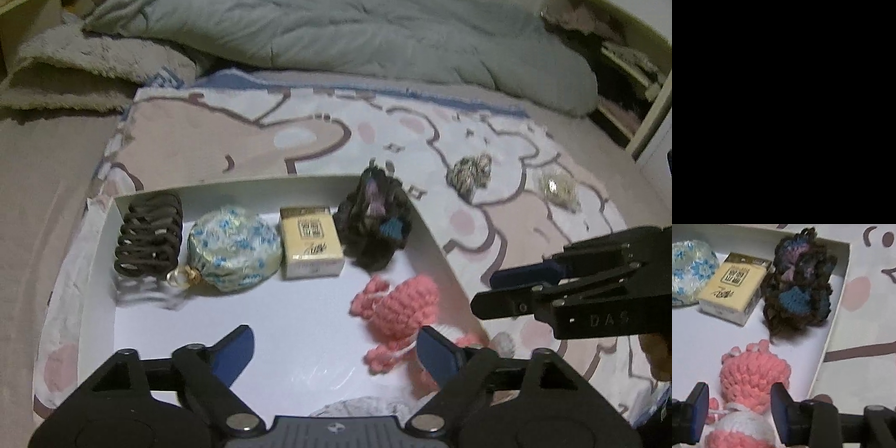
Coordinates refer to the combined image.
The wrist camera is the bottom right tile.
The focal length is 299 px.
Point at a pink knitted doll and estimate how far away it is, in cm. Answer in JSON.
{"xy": [755, 374], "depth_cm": 22.1}
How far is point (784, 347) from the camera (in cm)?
28.2
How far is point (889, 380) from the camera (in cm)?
23.5
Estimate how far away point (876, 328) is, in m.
0.267
